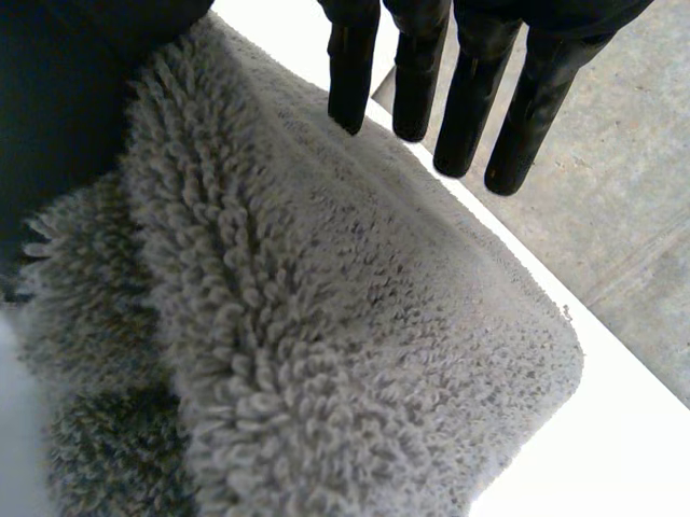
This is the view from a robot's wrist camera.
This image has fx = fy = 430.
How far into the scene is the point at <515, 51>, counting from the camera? 697 millimetres
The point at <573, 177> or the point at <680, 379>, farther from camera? the point at <573, 177>
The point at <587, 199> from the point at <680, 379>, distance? 261 millimetres
